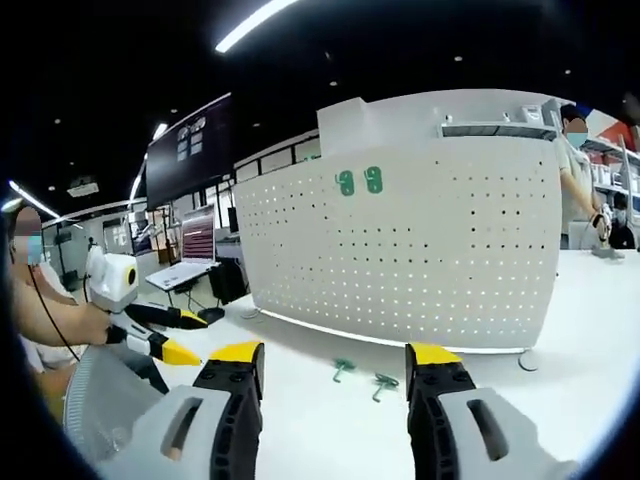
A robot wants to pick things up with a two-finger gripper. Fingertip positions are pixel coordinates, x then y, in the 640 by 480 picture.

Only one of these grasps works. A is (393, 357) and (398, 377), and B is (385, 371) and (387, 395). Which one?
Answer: B

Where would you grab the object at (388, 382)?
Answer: [[383, 370], [386, 398]]

